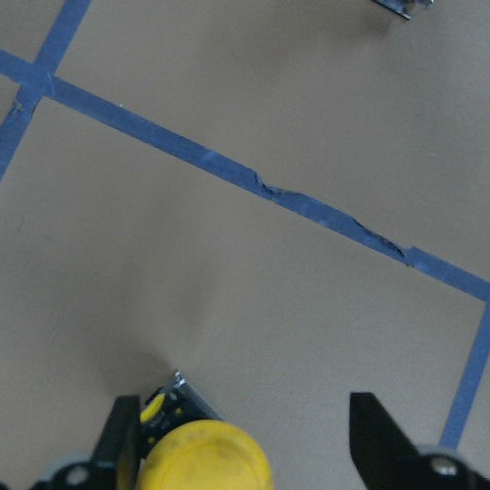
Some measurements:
(1) Looking at the image, does the yellow cap at column 204, row 454 sit to the right of the end effector?
Solution: No.
(2) how far away is the yellow cap at column 204, row 454 from the camera in this shot
Report lengths in cm. Reply in plain English.
Solution: That's 14.2 centimetres.
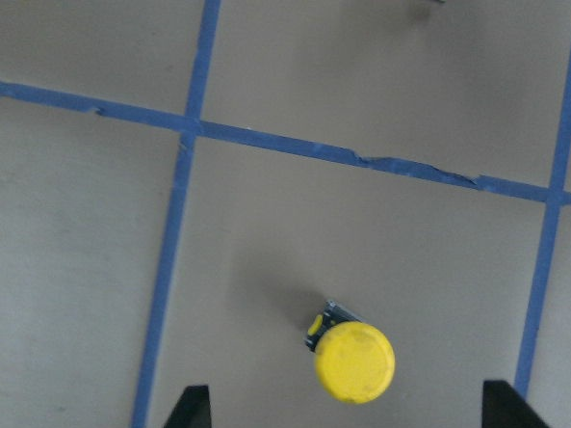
(3) how far away is the yellow cap at column 353, row 361 from the camera in this shot
Report lengths in cm. Reply in plain English.
Solution: That's 21.6 centimetres.
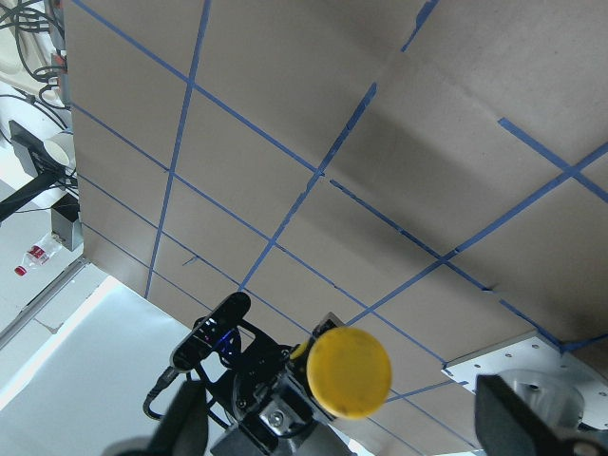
(4) how far away is the yellow cap at column 349, row 363 from the camera in this shot
Report lengths in cm. Reply in plain English.
Solution: That's 24.0 centimetres.
